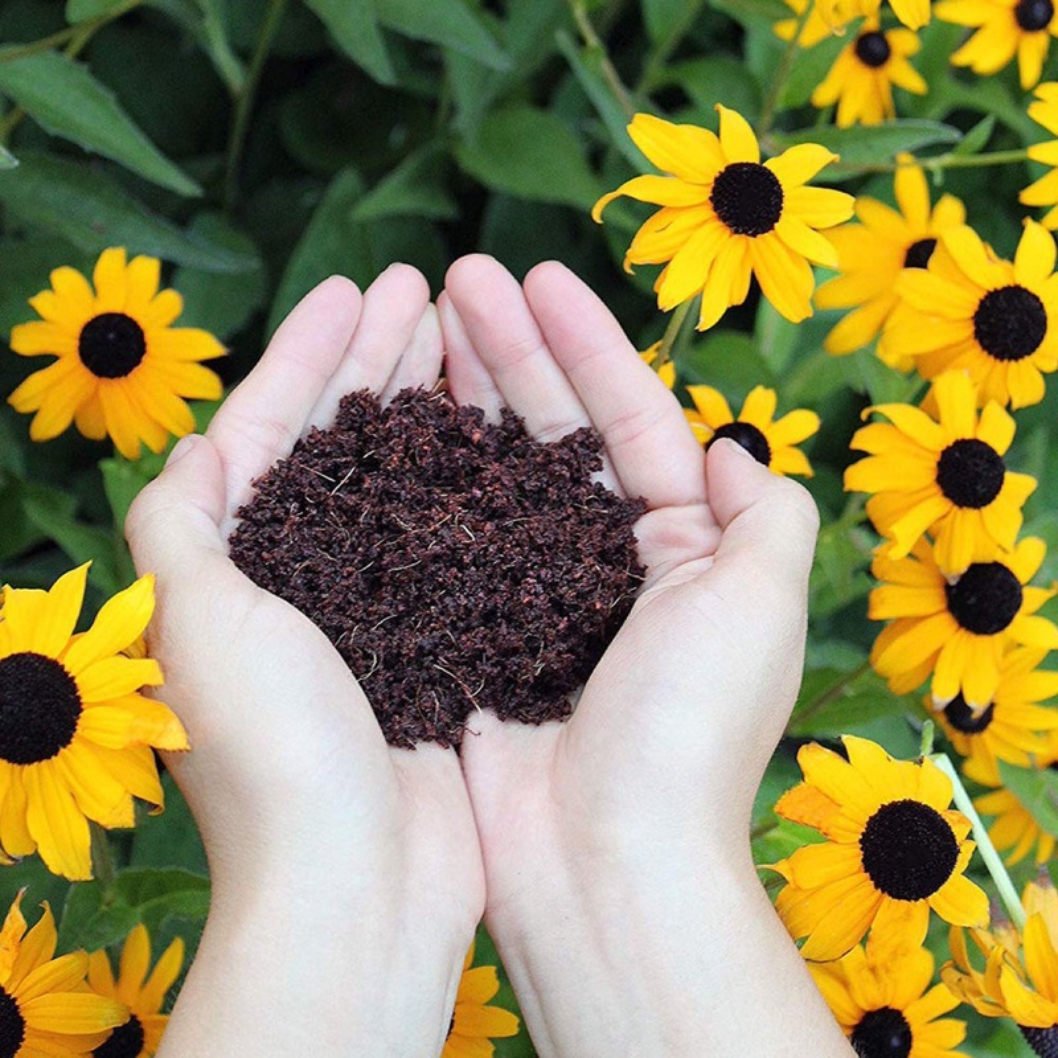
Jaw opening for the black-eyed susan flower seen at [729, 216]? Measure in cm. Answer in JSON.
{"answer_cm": 6.8}

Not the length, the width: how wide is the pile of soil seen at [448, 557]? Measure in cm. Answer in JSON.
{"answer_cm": 9.7}

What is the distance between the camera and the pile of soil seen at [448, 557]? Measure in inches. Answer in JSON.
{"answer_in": 22.9}

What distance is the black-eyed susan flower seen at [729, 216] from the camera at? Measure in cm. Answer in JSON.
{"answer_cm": 56.8}

